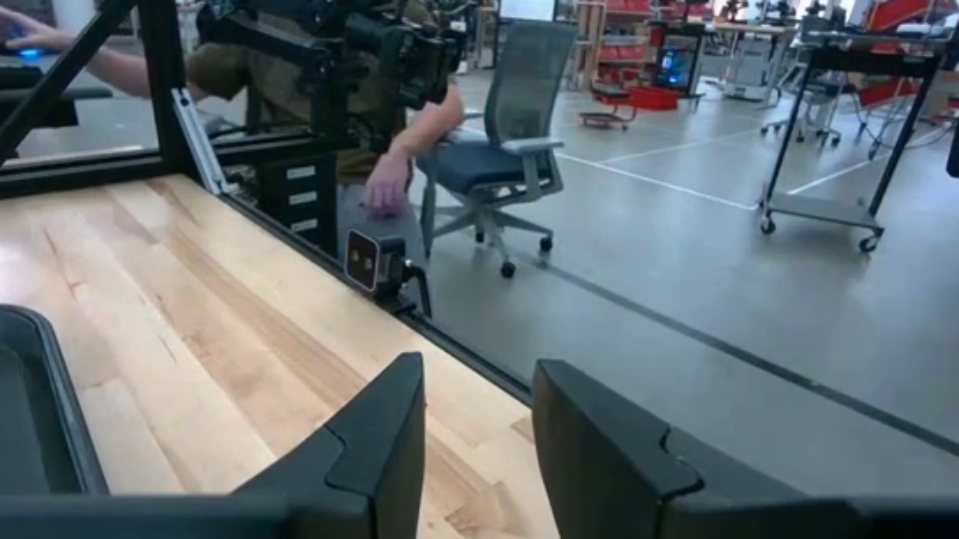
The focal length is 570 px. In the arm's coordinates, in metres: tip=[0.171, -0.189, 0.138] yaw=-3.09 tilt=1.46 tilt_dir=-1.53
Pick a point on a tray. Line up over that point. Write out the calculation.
Tray: at (25, 457)
Spot straight below the gripper: below the image
Error right in the image ≈ -0.216 m
Error up in the image ≈ 0.138 m
Image right, in the arm's axes = (cos(yaw), sin(yaw)) = (cos(-3.09), sin(-3.09)) = (-0.999, -0.052)
Image up, in the arm's axes = (-sin(yaw), cos(yaw)) = (0.052, -0.999)
Move = error right · image right + error up · image up = -0.216 · (-0.999, -0.052) + 0.138 · (0.052, -0.999) = (0.223, -0.127) m
New position = tip + move = (0.171, -0.189) + (0.223, -0.127) = (0.394, -0.316) m
Distance to move = √(0.223² + (-0.127)²) = 0.257 m
Lined up before the move (within 0.02 m)? 0.257 ≥ 0.02, so no
